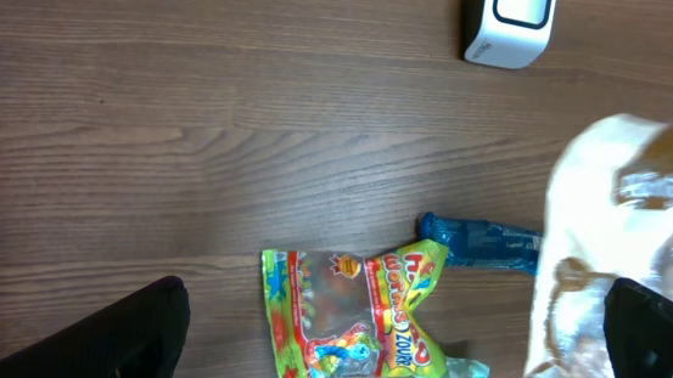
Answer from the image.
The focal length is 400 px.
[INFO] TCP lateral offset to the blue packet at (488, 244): 10 centimeters right.
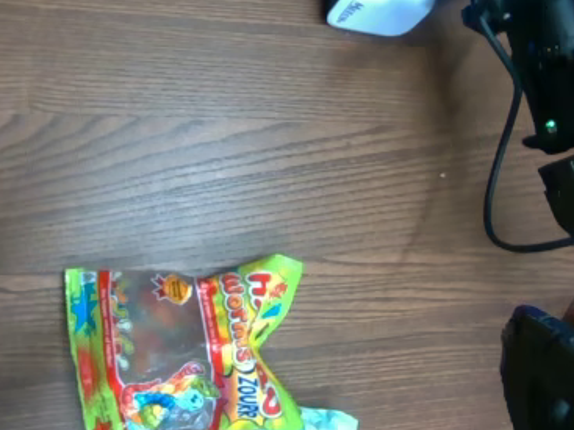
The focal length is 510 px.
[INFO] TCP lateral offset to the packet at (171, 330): 4 centimeters left.
